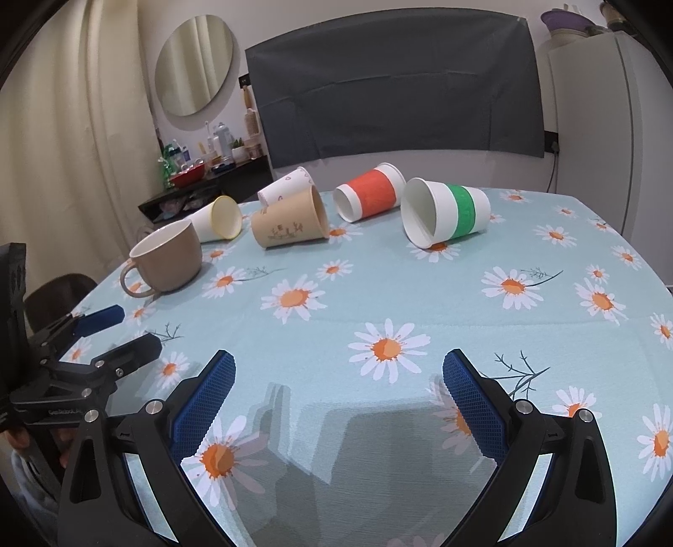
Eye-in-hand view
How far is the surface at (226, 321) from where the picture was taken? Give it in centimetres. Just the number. 22
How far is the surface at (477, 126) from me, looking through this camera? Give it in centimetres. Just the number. 72
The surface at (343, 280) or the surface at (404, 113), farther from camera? surface at (404, 113)
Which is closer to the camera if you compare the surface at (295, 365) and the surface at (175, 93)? surface at (295, 365)
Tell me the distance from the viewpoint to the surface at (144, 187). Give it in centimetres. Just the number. 101
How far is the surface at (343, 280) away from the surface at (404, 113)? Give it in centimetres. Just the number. 85
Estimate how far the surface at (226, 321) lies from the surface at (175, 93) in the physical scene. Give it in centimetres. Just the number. 146
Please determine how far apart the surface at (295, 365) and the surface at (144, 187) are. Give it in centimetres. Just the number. 140
